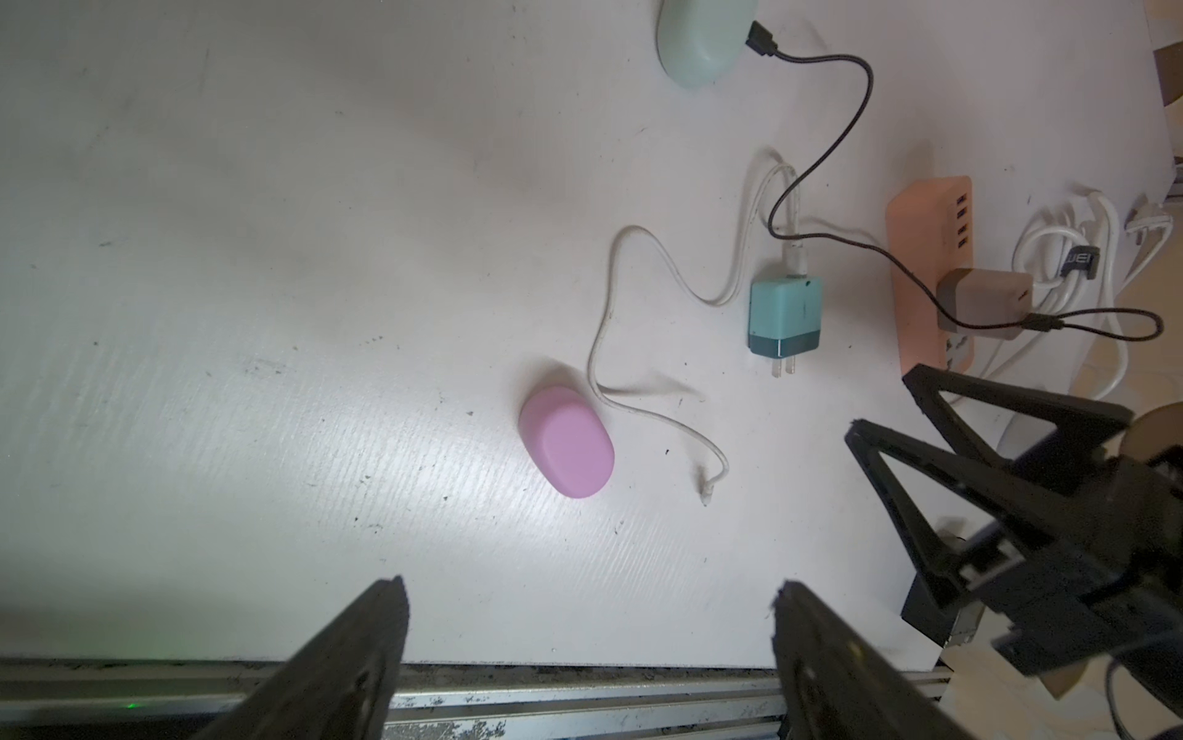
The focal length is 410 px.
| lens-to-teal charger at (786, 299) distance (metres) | 0.25 |
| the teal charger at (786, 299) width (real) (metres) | 0.04 |
